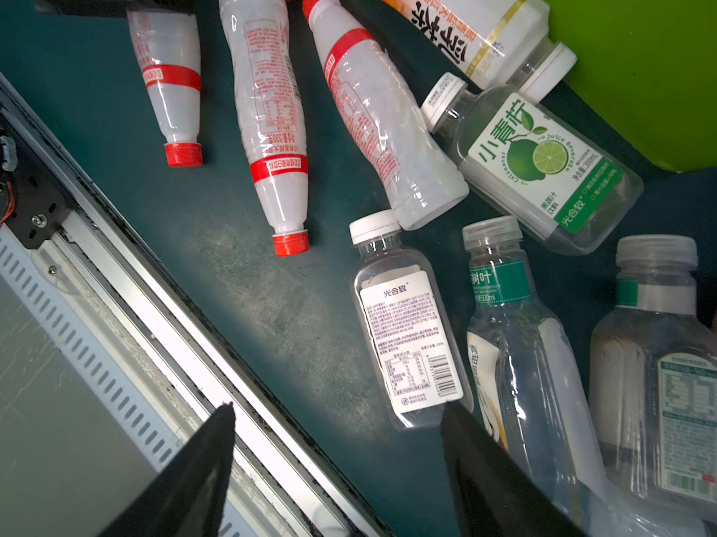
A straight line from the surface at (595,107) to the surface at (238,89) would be 288mm long.
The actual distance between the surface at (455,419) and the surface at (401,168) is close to 164mm.
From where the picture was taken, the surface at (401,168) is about 214mm away.
